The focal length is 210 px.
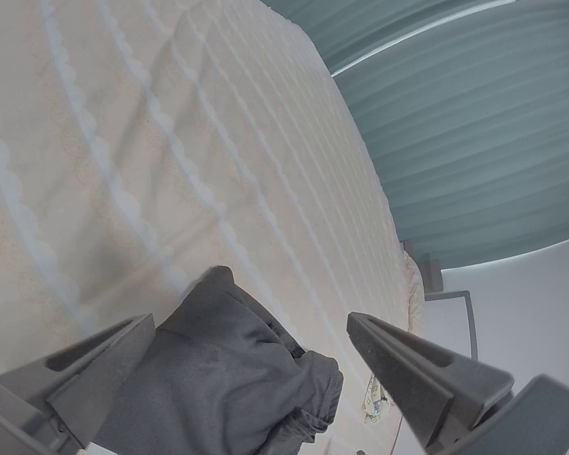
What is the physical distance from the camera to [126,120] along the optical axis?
0.15 m

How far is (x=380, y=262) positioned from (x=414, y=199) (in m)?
0.99

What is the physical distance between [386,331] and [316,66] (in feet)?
3.35

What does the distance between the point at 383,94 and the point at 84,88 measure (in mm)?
1515

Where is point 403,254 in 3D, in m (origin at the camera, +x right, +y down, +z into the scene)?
(0.833, 0.190, 1.397)

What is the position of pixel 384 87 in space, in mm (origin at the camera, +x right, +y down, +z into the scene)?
(665, -863, 1135)

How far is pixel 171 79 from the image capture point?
19.4cm

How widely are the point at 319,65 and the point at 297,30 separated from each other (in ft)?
0.68

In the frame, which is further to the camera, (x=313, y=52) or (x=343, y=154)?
(x=313, y=52)

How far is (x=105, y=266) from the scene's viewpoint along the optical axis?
120 mm

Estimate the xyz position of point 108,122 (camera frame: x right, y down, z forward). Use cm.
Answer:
(-15.3, -9.3, 13.2)

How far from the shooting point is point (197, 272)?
18.7 cm

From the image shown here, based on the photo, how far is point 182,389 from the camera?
0.442 ft

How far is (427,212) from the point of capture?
59.01 inches

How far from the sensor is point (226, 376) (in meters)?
0.16

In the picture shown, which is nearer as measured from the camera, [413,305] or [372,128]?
[413,305]

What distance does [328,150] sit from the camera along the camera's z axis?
0.56 metres

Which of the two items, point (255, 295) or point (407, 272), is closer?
point (255, 295)

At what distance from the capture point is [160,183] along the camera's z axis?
172 millimetres

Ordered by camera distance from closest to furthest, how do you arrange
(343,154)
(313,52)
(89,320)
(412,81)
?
1. (89,320)
2. (343,154)
3. (313,52)
4. (412,81)

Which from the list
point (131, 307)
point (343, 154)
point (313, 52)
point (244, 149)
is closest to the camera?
point (131, 307)

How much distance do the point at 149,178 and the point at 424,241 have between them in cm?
200.1

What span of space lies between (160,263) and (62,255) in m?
0.08
